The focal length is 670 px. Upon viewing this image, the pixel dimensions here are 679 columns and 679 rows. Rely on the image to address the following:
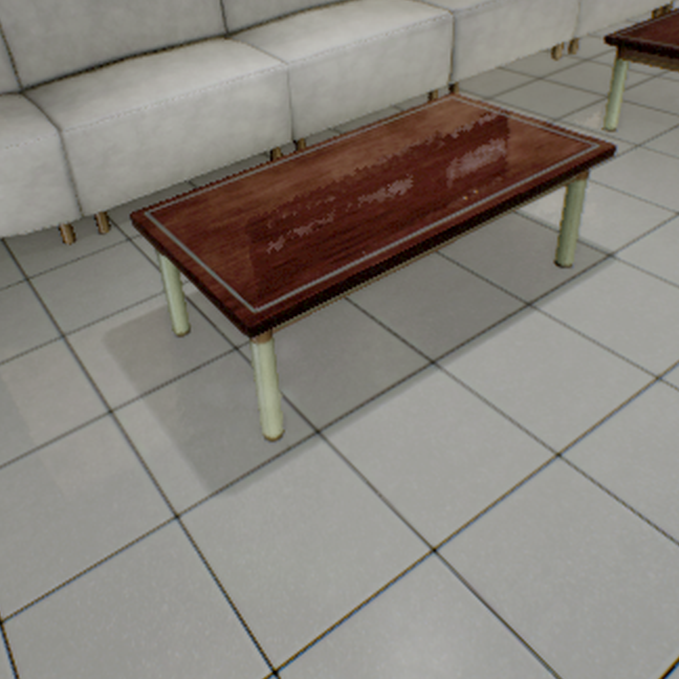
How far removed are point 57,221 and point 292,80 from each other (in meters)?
1.39

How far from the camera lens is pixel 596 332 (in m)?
2.54

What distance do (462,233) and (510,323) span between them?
47cm

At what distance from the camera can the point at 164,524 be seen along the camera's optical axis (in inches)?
77.3

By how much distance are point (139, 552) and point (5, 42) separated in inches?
97.6

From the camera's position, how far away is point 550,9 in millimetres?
4296

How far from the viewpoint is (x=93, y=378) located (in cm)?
240

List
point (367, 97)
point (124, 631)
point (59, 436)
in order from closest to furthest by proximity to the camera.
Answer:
point (124, 631)
point (59, 436)
point (367, 97)

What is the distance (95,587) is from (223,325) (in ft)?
3.49

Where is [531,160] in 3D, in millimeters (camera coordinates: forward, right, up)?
(2429, 680, 660)

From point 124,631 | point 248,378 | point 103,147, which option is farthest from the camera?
point 103,147

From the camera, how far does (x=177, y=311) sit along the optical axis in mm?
2477

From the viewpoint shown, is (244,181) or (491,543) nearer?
(491,543)

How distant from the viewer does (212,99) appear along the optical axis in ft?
10.1

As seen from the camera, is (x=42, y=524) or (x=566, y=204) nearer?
(x=42, y=524)

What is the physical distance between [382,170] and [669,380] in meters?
1.15

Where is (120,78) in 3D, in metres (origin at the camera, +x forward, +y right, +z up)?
(3.04, -1.08, 1.29)

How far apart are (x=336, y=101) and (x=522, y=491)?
7.72ft

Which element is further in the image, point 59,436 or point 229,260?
point 59,436

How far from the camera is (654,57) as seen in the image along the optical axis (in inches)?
133

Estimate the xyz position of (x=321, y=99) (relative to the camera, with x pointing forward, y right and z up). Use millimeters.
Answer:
(3492, -100, 1316)

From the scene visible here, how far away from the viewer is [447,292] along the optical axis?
273 centimetres

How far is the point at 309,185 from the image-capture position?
2.35 meters
